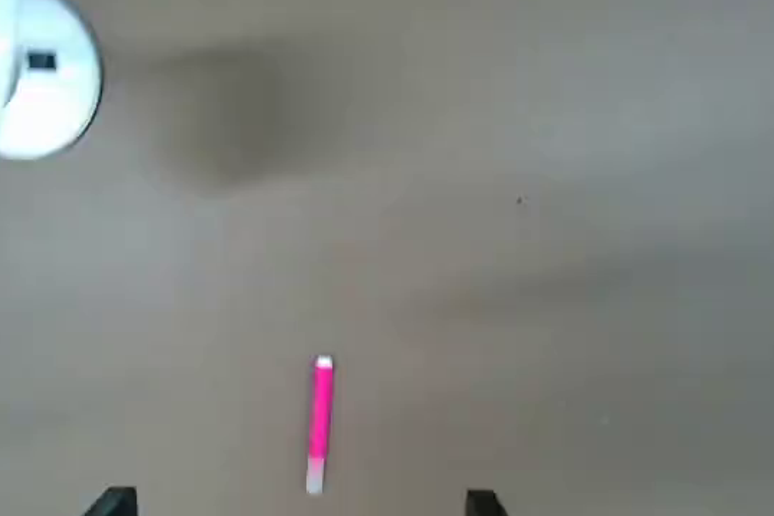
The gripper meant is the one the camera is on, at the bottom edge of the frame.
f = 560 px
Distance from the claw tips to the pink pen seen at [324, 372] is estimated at 35 cm.
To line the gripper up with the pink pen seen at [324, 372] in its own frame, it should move 1 cm to the left and 5 cm down.
